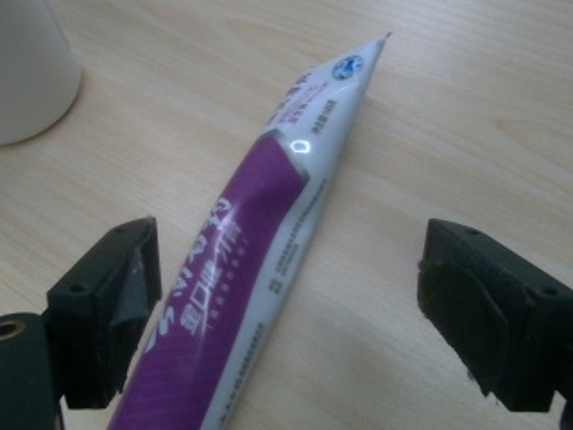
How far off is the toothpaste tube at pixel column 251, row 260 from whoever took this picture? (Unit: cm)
12.5 centimetres.

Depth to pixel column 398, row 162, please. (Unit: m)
0.169 metres.

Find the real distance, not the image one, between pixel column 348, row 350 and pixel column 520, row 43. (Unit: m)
0.170 metres.

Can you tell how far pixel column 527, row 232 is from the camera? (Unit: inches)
6.1 inches.

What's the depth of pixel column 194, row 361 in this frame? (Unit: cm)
10.9 centimetres.

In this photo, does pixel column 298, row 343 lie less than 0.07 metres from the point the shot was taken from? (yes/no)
No.

